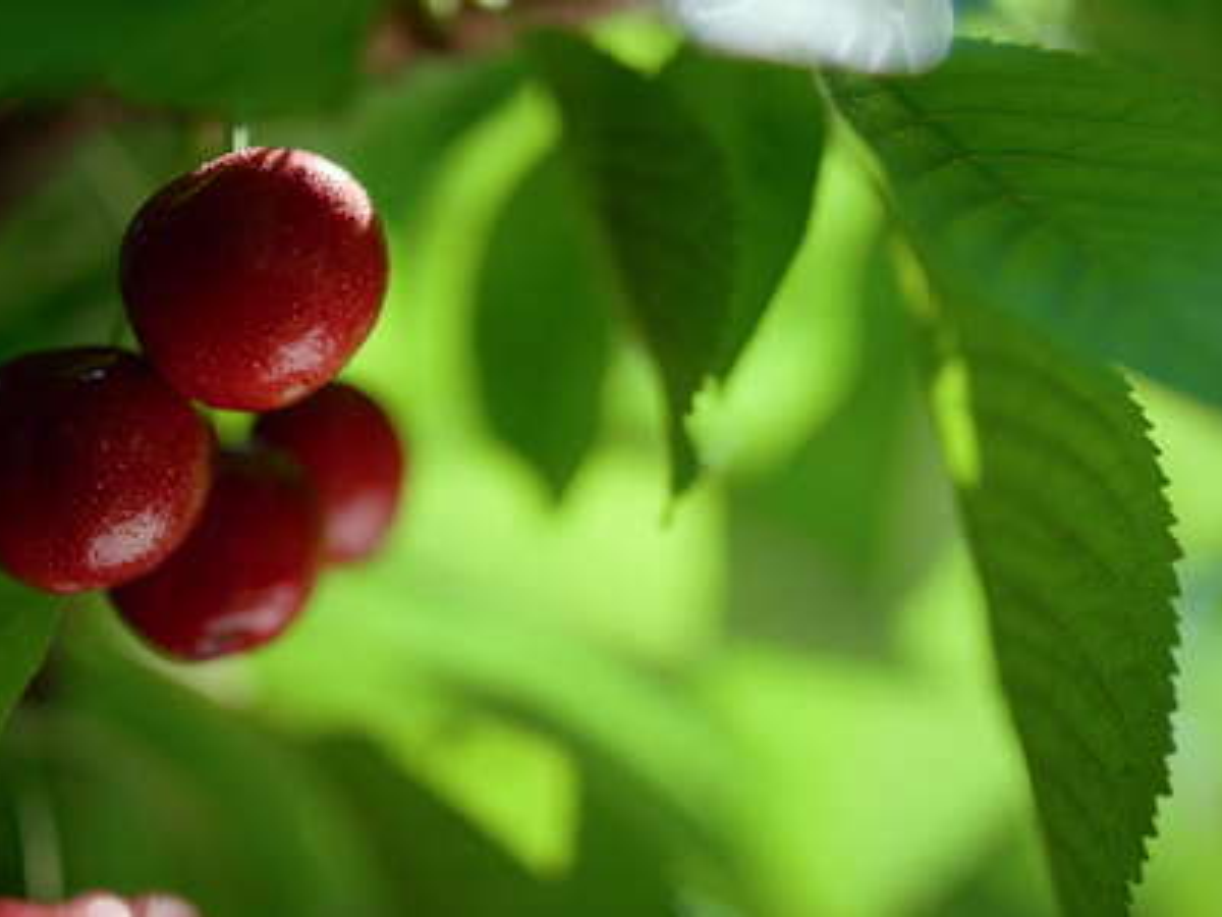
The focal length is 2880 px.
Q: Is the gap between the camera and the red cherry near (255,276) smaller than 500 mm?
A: yes
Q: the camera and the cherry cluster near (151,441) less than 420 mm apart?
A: yes
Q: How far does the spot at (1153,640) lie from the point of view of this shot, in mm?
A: around 252 mm
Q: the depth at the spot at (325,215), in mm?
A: around 261 mm
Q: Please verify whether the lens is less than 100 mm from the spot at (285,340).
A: no
